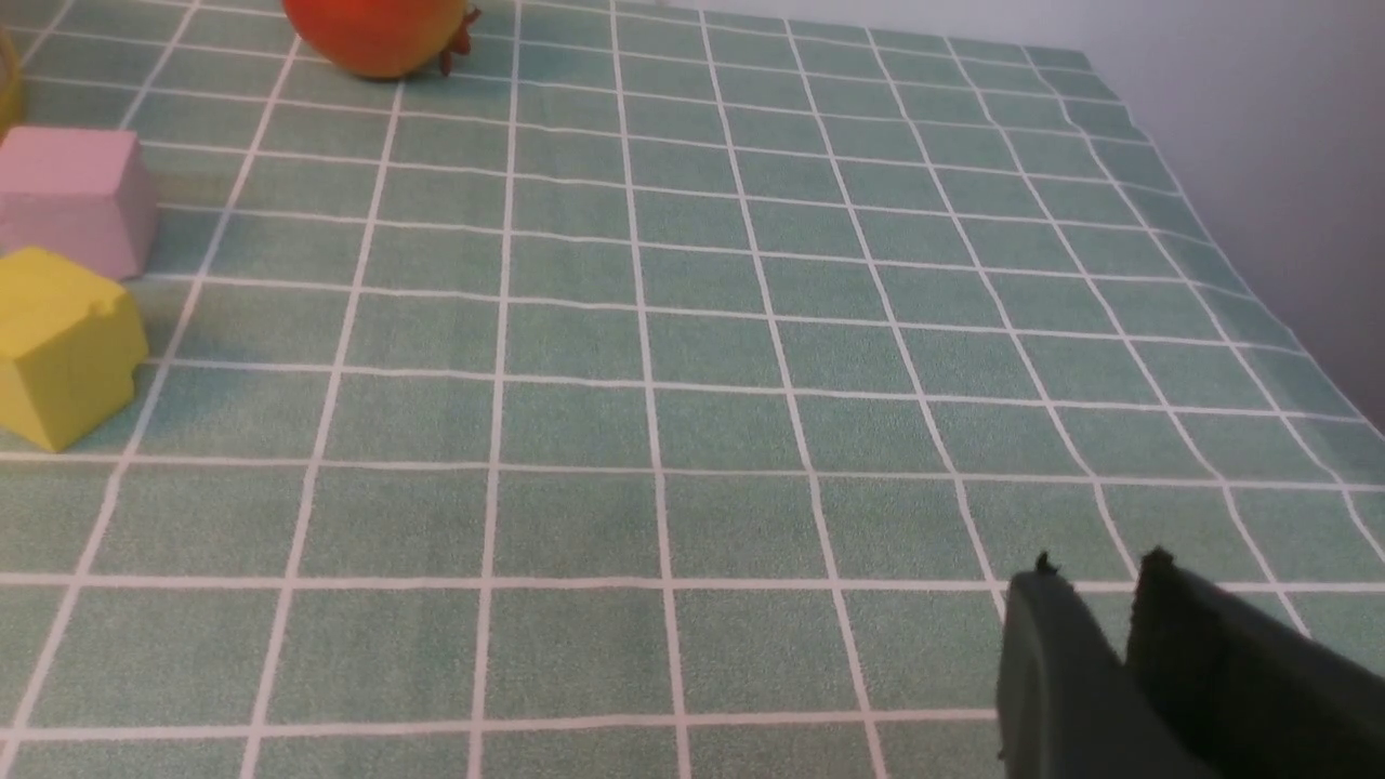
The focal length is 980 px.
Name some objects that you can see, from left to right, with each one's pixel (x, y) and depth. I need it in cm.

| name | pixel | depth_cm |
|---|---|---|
| yellow object | [12, 93] | 35.2 |
| yellow object | [73, 340] | 25.1 |
| pink block | [87, 197] | 29.0 |

